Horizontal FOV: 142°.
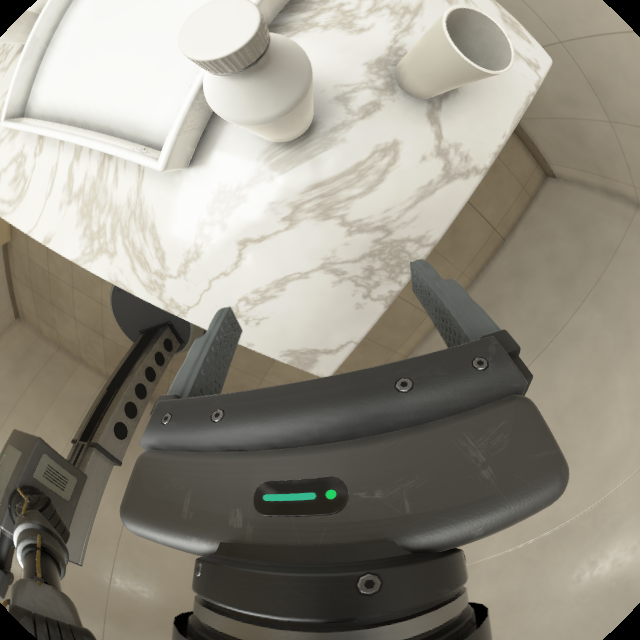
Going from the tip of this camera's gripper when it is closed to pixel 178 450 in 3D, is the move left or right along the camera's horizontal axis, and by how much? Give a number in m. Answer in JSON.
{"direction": "left", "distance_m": 0.040}

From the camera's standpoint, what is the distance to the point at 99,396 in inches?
27.65

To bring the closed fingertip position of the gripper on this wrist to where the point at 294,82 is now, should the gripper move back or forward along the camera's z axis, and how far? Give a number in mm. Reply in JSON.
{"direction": "back", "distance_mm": 59}

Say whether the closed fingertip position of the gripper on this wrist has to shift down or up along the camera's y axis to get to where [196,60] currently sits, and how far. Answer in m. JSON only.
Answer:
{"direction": "up", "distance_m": 0.078}

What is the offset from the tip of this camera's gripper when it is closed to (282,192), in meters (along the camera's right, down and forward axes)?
(-0.041, -0.126, 0.105)

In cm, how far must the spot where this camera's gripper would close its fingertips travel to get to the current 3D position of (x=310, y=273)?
16.8

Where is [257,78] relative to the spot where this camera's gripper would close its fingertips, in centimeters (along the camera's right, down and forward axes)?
(-2.9, -9.8, -7.3)

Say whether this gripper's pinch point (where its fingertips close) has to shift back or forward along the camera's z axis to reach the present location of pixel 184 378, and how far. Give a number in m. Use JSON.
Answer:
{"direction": "back", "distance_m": 0.049}

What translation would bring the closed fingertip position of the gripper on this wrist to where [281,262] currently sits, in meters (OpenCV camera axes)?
(-0.047, -0.056, 0.152)

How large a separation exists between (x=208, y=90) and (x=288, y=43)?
0.163 feet

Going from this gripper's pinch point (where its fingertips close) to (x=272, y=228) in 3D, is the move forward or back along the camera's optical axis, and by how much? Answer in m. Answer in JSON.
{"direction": "forward", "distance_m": 0.128}

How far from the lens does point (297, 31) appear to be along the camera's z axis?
14.6 centimetres

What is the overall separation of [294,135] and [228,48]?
17.0 cm

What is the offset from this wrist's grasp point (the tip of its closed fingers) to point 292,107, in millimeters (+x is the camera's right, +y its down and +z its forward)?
(-16, -107, -42)

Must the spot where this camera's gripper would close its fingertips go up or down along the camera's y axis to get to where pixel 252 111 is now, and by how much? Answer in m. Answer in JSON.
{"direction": "up", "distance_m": 0.098}

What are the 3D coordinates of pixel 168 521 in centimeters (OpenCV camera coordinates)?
(-3.4, 4.6, 3.8)

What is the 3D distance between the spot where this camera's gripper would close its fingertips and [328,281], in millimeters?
172

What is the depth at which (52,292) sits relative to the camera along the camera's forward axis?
1158 millimetres

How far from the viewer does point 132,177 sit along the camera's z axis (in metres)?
0.226
